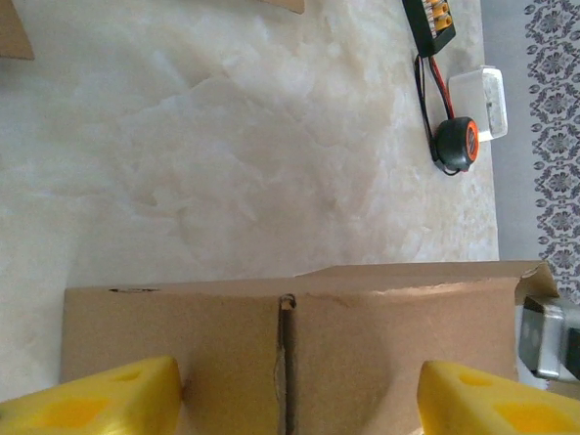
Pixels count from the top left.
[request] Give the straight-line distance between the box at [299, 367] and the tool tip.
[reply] Roughly 0.018 metres
